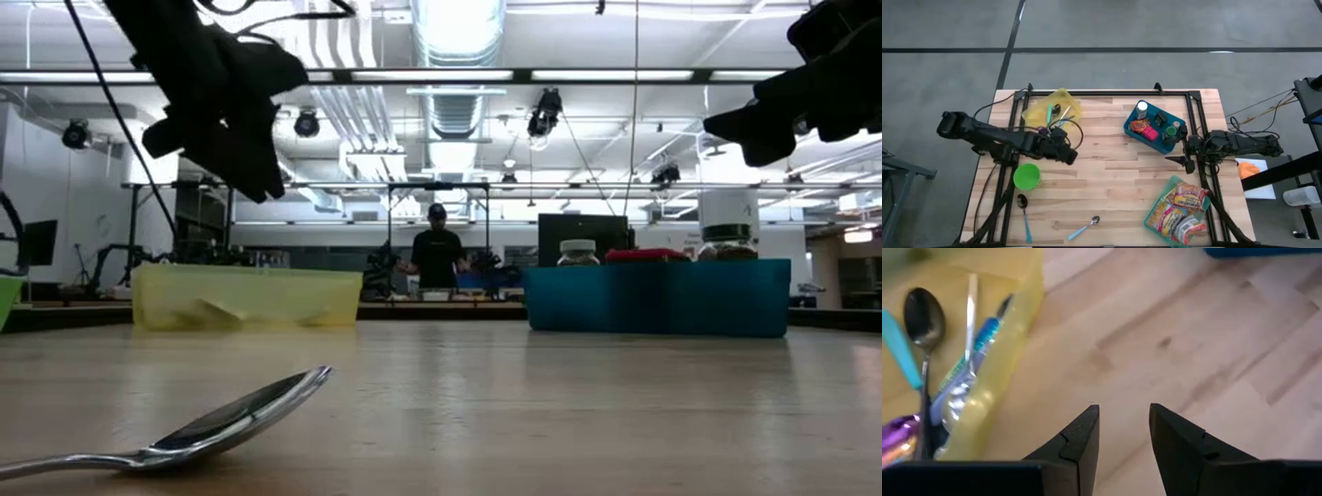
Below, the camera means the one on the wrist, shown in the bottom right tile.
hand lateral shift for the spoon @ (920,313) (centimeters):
20.4 left
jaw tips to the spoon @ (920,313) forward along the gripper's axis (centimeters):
14.2
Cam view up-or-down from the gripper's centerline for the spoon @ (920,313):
up
